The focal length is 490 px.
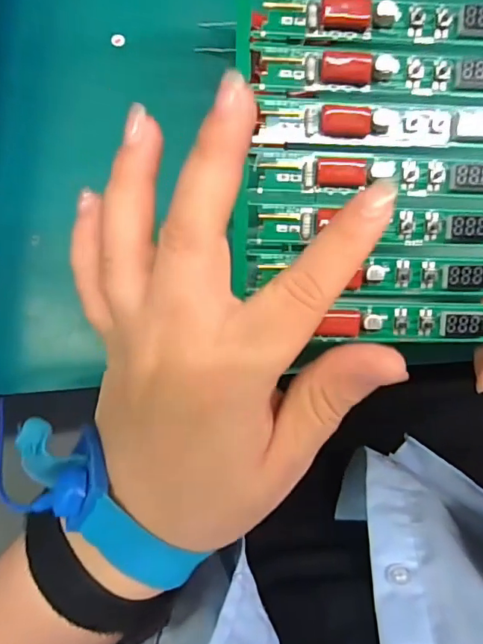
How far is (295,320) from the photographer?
146 mm

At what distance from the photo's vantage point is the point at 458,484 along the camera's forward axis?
1.155ft

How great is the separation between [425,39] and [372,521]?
21.9cm

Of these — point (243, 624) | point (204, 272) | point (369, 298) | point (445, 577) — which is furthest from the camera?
point (445, 577)

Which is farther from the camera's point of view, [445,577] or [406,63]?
[445,577]

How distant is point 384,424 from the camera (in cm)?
37.0

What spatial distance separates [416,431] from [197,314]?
0.908 ft

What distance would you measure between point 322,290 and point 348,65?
0.07 m

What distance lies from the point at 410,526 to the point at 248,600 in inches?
3.71

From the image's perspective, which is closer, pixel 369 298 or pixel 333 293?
pixel 333 293

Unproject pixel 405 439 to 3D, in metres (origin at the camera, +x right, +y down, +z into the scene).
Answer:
(0.127, 0.089, 0.367)

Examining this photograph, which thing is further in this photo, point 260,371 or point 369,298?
point 369,298

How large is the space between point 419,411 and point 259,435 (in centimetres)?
25.2

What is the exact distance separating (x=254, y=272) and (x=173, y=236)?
3.4cm

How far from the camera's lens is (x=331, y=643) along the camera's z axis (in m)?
0.20

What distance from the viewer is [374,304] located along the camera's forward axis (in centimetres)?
16.8

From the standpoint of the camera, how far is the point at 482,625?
190 millimetres

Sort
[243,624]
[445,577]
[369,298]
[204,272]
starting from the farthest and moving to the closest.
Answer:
[445,577] > [243,624] > [369,298] > [204,272]

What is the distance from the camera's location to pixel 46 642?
0.682ft

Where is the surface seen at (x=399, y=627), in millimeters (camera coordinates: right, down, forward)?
(66, 127, 202)

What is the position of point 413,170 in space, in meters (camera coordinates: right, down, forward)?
(0.058, -0.051, 0.159)

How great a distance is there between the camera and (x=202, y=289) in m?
0.15

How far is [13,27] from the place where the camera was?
0.791 feet
